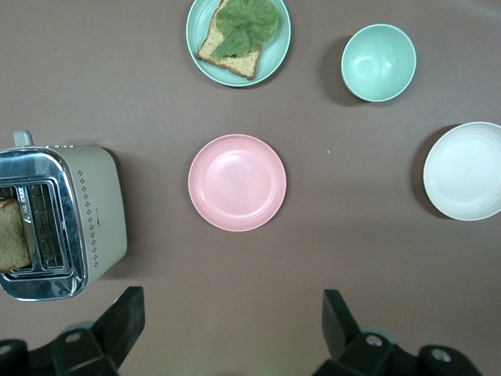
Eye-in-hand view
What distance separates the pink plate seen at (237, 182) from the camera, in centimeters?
63.1
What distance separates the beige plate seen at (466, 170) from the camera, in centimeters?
60.0
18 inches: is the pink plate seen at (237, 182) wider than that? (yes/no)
no
